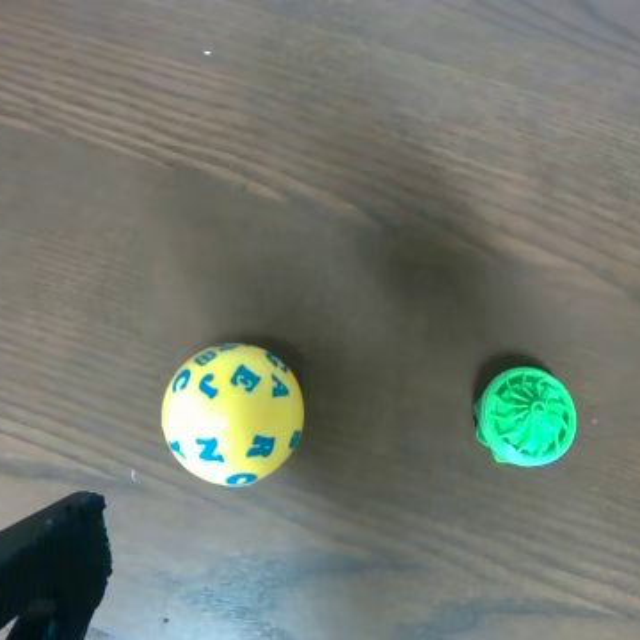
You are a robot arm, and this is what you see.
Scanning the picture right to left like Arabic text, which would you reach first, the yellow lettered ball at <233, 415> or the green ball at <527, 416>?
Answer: the green ball
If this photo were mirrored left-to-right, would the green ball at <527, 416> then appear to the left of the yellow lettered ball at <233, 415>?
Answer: yes
